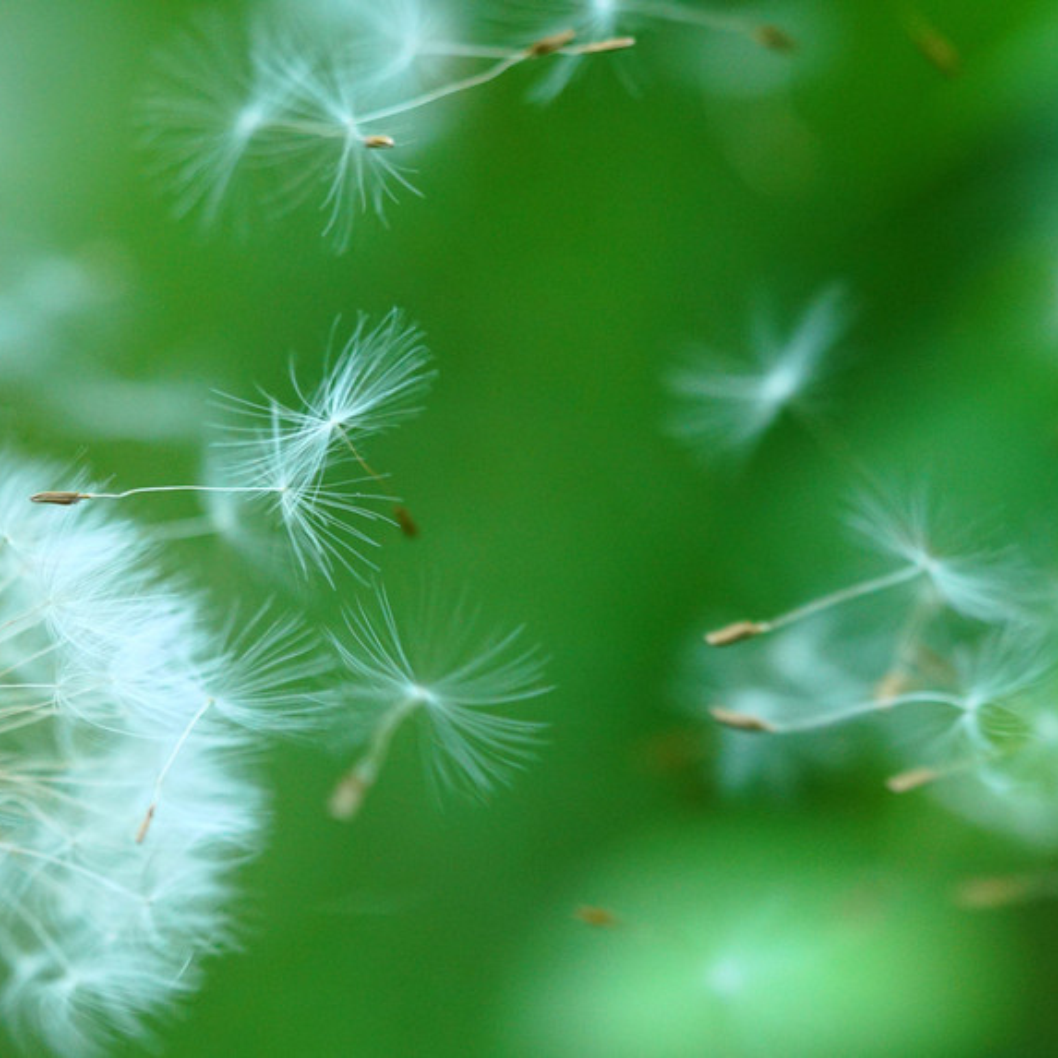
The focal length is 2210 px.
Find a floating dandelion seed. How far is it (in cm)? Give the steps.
Pixel: (324, 111)
Opposite edges: (161, 150), (628, 39)
Size in pixels = sqrt((628 - 161)**2 + (150 - 39)**2) = 480 px
Actual size ~ 2.0 cm
Depth = focal length * actual size / size in pixels = 2210 * 2.0 / 480 = 9.2 cm
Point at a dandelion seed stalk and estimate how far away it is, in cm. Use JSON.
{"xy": [813, 606], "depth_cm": 7.7}
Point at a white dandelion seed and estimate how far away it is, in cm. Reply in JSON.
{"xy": [436, 697], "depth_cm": 8.4}
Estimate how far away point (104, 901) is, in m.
0.081
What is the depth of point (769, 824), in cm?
12.2
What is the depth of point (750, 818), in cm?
12.3
